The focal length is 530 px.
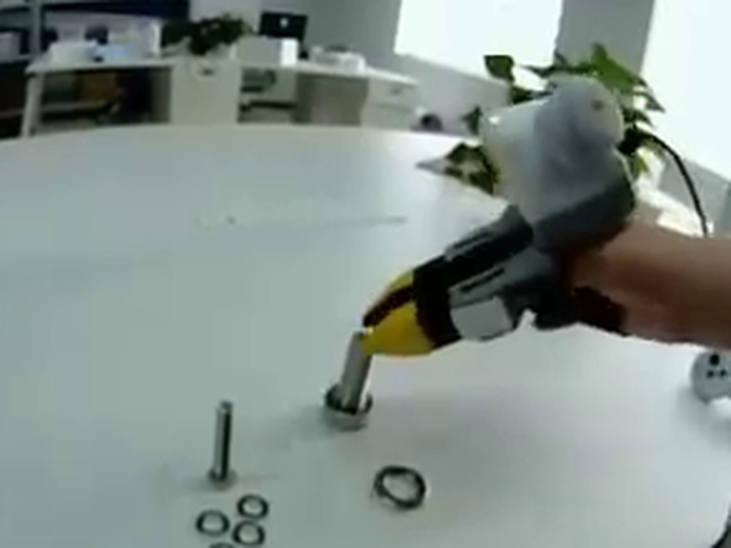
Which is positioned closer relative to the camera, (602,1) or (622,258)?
(622,258)

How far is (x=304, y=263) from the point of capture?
0.586m

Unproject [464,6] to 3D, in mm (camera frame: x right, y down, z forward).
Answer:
(828, -2022, 3591)

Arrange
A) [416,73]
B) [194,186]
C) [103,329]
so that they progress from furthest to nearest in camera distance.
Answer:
[416,73] → [194,186] → [103,329]

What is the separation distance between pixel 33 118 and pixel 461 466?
3.418 metres

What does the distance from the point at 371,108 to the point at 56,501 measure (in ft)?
11.253

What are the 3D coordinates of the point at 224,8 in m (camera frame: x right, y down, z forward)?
(-1.235, -2.736, 4.745)

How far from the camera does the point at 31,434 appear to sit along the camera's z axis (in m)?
0.290

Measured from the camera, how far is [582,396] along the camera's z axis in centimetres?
47.1

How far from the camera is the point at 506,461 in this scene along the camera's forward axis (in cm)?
37.1

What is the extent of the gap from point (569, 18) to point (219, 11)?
135.63 inches

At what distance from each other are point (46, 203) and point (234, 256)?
1.018 ft

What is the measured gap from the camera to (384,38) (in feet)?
14.667

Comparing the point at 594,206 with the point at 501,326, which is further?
the point at 501,326

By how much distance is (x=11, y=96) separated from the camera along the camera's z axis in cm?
372.1

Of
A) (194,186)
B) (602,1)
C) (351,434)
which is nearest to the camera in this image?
(351,434)

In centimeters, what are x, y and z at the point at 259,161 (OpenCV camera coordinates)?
(-18.5, -20.9, 94.0)

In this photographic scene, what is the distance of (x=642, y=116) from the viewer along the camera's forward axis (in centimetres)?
94.1

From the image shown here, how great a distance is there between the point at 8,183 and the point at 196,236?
0.391m

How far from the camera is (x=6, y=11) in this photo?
12.311ft

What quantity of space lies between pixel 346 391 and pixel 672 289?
22.6 centimetres

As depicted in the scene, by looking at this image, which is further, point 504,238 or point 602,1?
point 602,1

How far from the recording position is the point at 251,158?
3.100 feet
